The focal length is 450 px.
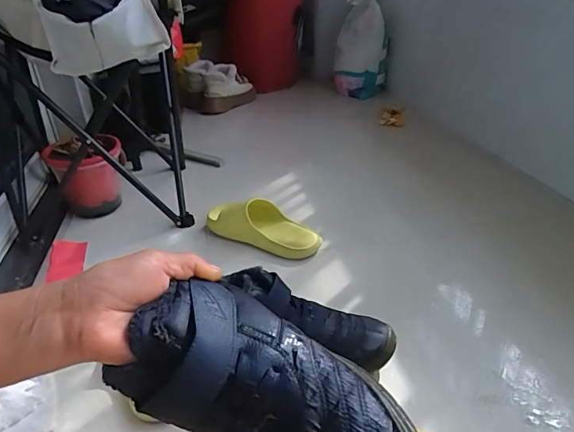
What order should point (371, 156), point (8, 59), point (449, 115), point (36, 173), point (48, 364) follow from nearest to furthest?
point (48, 364), point (8, 59), point (36, 173), point (371, 156), point (449, 115)

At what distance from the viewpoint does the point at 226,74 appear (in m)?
1.83

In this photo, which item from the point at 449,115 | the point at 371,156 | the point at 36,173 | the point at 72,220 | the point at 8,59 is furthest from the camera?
the point at 449,115

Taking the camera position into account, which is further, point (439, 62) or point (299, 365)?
point (439, 62)

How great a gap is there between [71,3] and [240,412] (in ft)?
2.22

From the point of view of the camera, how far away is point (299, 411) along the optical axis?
27.9 cm

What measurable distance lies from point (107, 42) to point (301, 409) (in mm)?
651

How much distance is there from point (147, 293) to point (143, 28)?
22.75 inches

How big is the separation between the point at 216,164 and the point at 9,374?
3.571 ft

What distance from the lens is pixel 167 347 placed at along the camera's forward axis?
0.27 meters

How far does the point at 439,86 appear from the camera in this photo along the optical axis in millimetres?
1747

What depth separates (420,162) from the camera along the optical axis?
1.34 meters

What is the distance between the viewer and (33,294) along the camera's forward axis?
272mm

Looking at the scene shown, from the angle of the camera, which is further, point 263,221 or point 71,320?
point 263,221

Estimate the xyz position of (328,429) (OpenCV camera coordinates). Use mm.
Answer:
(26, 133, 274)

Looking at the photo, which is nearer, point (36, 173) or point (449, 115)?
point (36, 173)

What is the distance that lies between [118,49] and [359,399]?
0.66m

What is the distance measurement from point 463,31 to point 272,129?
742mm

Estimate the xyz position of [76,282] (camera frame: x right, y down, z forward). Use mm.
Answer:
(-135, 42, 278)

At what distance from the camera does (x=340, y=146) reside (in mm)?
1612

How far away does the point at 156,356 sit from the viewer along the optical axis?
273 mm

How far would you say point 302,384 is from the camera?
0.950ft

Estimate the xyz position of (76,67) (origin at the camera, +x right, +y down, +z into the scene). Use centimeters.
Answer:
(-35.8, -25.2, 75.1)
